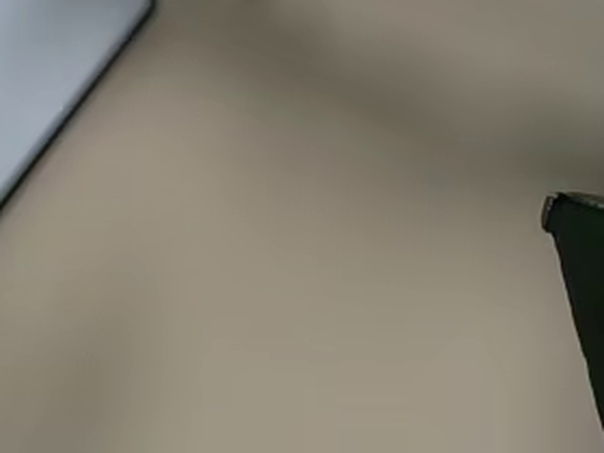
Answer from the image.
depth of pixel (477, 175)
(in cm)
33.3

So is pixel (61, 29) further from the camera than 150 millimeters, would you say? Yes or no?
Yes.

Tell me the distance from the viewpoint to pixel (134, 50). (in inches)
12.9

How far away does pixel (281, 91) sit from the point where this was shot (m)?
0.337

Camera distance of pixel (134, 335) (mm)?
252

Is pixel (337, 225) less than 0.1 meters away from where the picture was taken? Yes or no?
No.

